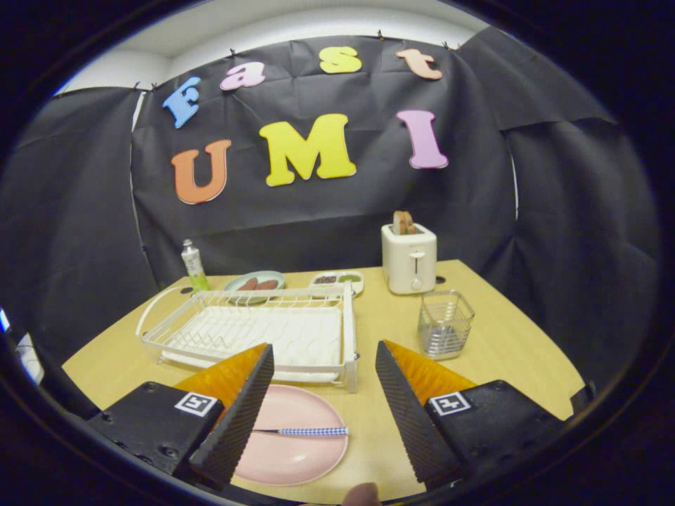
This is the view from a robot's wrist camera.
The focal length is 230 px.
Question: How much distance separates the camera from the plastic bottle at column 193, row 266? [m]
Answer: That's 0.597 m.

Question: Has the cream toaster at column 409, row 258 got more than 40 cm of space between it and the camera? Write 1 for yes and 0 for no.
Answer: 1

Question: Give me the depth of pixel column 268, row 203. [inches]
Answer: It's 32.5 in away.

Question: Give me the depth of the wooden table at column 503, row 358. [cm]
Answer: I'd estimate 25.5 cm.

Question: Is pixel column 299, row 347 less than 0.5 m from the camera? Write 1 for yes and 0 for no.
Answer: 1

